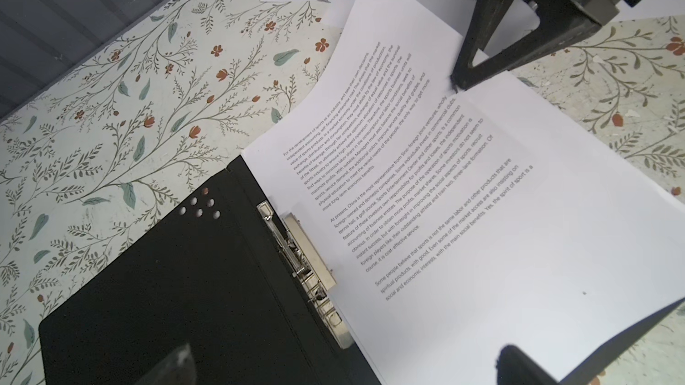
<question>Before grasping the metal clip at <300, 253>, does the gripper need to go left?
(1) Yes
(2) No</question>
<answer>1</answer>
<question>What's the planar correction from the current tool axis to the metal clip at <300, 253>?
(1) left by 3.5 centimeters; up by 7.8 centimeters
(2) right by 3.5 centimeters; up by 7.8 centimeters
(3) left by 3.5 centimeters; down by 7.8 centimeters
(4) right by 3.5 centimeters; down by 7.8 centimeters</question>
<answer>3</answer>
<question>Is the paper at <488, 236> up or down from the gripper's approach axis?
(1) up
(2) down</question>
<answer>2</answer>
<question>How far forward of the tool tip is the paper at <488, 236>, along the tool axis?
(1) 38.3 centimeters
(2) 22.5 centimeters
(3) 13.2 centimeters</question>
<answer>3</answer>
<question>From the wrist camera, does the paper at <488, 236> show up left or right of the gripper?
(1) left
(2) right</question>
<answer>2</answer>
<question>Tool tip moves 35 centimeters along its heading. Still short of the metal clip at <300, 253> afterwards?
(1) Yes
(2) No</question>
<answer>2</answer>
